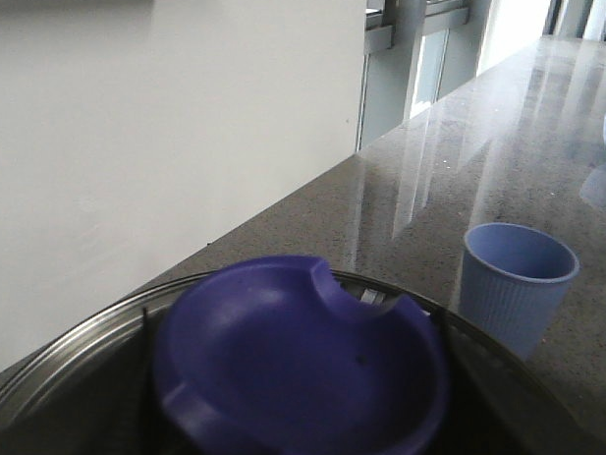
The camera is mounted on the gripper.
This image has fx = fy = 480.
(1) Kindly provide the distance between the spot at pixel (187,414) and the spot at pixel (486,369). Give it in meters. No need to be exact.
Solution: 0.05 m
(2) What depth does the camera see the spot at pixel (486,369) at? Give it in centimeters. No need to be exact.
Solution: 8 cm
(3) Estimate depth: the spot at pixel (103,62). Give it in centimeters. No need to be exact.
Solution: 37 cm
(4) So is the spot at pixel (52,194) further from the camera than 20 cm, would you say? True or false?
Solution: true
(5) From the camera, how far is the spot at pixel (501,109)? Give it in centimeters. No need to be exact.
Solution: 109 cm
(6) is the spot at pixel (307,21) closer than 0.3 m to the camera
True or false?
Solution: false
